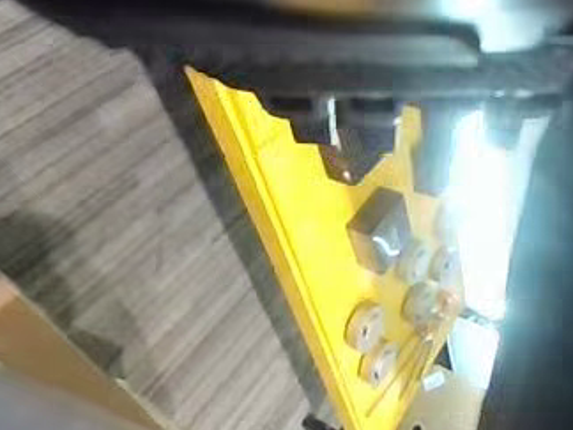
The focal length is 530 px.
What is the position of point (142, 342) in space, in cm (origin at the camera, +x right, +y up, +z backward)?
(-23.5, -22.4, -104.0)

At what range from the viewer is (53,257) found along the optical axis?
885mm

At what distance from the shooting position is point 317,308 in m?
0.990

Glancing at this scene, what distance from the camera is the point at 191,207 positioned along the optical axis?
40.74 inches

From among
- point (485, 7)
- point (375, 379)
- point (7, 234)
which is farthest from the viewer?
point (375, 379)

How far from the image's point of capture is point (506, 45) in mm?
47

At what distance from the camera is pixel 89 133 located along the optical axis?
0.864m

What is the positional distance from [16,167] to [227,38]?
0.828 meters

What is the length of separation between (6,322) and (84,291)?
0.316 metres

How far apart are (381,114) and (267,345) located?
4.118 feet

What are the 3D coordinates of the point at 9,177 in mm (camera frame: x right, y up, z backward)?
(-344, 48, -810)

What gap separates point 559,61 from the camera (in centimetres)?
4.8

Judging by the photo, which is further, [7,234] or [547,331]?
[7,234]

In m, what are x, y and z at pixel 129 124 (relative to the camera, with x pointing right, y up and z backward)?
(-0.227, 0.135, -0.904)

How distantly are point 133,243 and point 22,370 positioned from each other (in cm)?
36.3

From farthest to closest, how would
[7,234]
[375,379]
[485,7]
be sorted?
[375,379] → [7,234] → [485,7]

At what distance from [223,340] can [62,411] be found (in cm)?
71.2

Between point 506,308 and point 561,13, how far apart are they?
0.106 ft

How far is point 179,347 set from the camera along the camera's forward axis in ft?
3.637

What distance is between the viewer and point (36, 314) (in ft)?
2.088

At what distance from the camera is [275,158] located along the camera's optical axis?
2.644 feet

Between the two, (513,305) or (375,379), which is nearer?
(513,305)

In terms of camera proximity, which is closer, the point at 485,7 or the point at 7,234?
the point at 485,7
